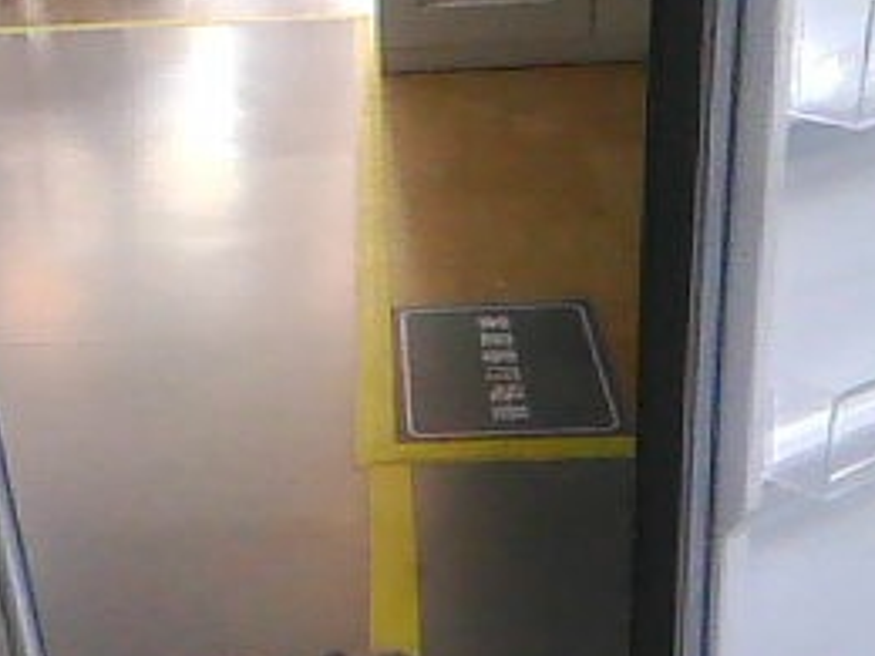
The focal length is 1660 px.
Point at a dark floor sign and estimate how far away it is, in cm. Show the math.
Position in the image: (516, 365)
Edge pixels: (401, 375), (606, 366)
Size in pixels = √((606 − 401)² + (375 − 366)²) = 205 px
Actual size ≈ 28.1 cm
Depth = focal length × actual size / size in pixels = 1660 × 28.1 / 205 = 227.5 cm
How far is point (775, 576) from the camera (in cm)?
125.3
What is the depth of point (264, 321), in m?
2.519
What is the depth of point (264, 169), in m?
3.184
